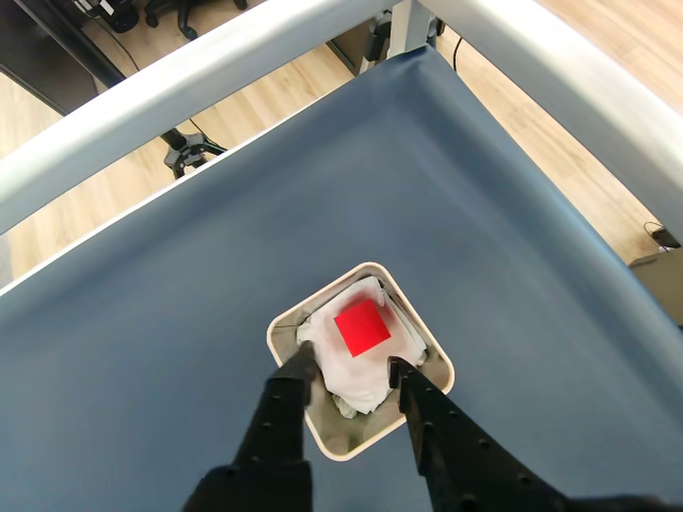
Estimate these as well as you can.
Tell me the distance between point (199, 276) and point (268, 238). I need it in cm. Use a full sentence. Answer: The Euclidean distance from point (199, 276) to point (268, 238) measures 6.4 cm.
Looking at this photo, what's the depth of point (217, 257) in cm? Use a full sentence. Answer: From where the picture was taken, point (217, 257) is about 21.2 cm away.
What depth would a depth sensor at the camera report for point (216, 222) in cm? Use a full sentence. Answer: The photo places point (216, 222) at a depth of 21.7 cm.
